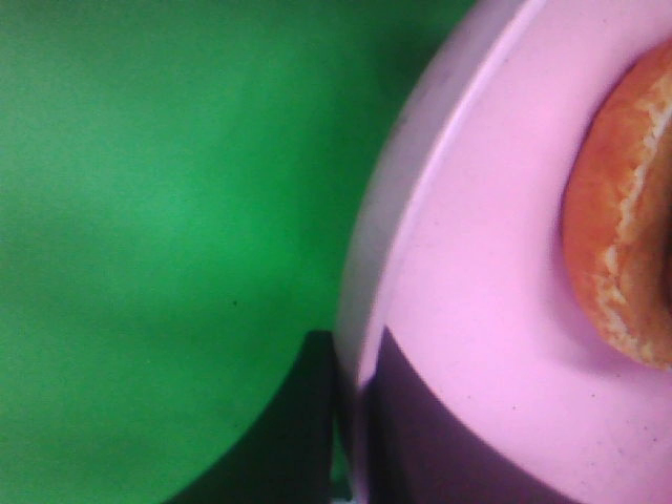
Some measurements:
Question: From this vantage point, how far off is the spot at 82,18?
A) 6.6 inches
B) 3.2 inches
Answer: A

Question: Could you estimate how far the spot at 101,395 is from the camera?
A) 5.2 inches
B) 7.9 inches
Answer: B

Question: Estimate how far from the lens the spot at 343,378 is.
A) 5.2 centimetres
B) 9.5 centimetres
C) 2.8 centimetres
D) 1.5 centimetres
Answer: B

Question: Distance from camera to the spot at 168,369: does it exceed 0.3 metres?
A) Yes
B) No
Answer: B

